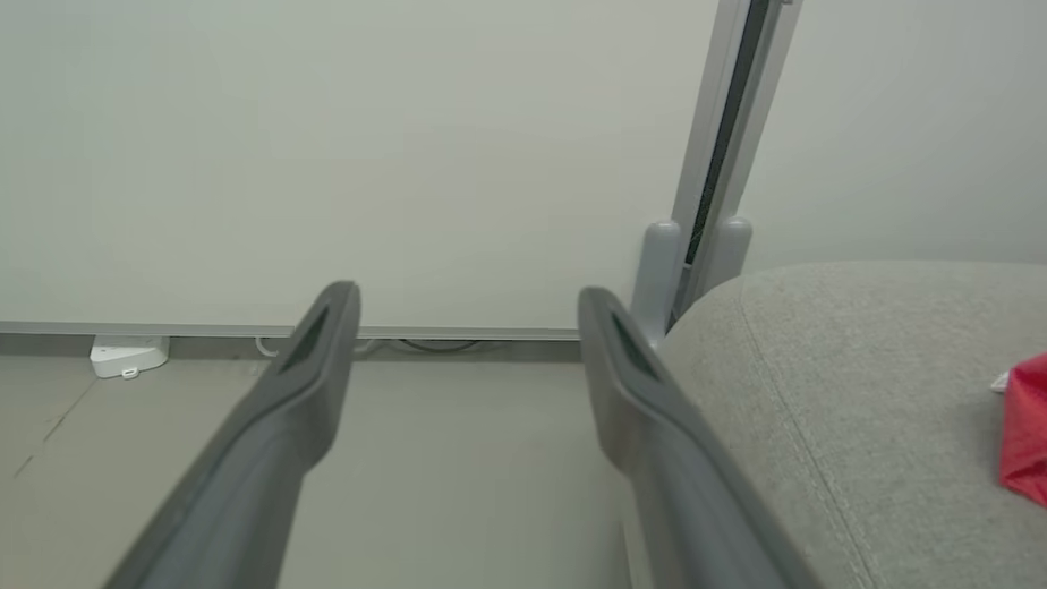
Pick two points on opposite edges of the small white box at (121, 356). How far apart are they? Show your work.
True size ≈ 10.0 cm
Endpoints: (90, 356), (168, 356)
Apparent size = 168 - 90 = 78 px
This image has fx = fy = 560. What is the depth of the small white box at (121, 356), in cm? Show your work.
Depth = focal length · true size / apparent size = 560 · 10.0 / 78 = 71.8 cm
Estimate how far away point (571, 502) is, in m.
0.605
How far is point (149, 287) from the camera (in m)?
0.690
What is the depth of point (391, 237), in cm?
64.5
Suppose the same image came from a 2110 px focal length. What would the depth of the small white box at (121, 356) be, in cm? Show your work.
Depth = focal length · true size / apparent size = 2110 · 10.0 / 78 = 270.5 cm
